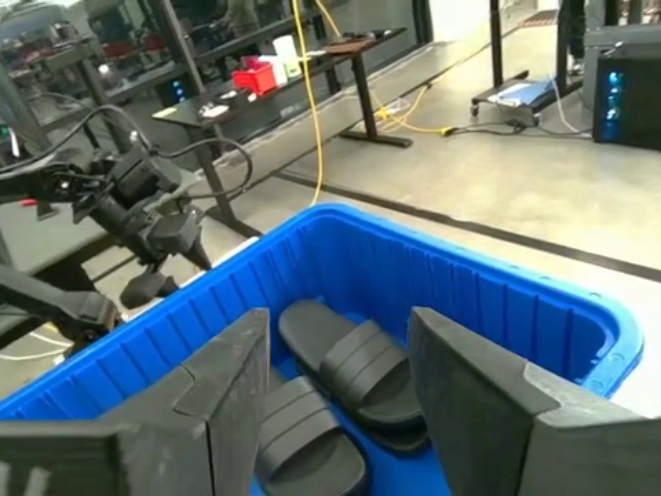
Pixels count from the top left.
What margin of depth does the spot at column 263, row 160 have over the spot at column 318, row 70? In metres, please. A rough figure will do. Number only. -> 1.1
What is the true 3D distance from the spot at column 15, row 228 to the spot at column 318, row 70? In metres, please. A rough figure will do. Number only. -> 2.2
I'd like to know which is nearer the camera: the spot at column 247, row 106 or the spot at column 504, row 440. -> spot at column 504, row 440
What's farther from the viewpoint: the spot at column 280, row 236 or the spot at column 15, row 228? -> spot at column 15, row 228
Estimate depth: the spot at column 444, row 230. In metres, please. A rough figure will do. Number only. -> 2.5
